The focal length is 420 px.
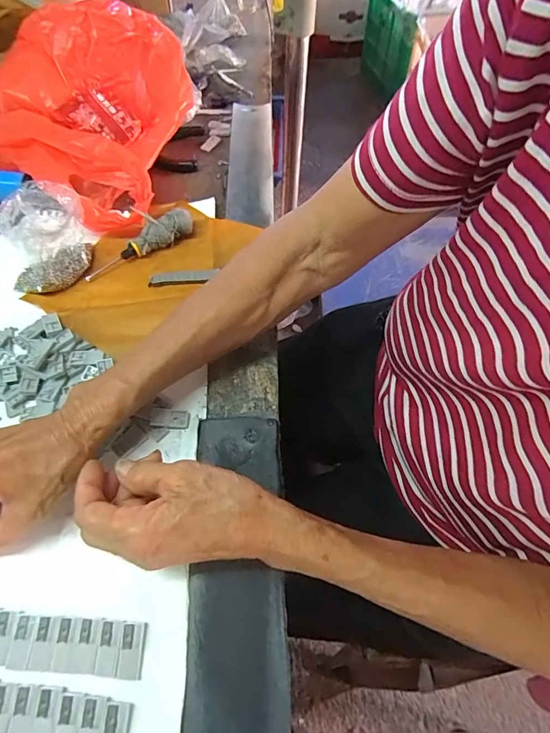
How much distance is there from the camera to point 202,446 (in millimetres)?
303

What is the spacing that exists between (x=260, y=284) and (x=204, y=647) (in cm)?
22.7

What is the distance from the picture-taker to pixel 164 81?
1.606 feet

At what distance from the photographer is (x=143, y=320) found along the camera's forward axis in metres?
0.353

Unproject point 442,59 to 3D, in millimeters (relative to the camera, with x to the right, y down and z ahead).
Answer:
(84, -156, 213)

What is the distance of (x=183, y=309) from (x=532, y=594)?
267 mm

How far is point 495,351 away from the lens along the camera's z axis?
0.812 ft

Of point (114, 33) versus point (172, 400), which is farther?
point (114, 33)

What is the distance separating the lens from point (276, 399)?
0.337 metres

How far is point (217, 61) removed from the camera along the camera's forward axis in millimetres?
634

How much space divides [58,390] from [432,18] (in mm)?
1800

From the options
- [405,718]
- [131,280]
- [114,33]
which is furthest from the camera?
[405,718]

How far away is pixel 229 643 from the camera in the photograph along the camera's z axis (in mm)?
243

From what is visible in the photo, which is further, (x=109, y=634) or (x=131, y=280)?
(x=131, y=280)

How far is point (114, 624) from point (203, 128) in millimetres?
560

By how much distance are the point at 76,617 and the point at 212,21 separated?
0.857 metres

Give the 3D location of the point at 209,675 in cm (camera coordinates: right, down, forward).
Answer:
(-3.7, 16.9, 23.6)

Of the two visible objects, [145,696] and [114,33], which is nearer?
[145,696]

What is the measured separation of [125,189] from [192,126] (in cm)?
17.0

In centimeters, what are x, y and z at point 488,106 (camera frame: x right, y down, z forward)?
(10.0, -12.4, 20.3)

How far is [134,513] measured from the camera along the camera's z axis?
0.740 feet

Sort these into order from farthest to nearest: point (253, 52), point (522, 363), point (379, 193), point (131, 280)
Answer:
point (253, 52) > point (131, 280) > point (379, 193) > point (522, 363)

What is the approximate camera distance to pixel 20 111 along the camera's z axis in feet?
1.573
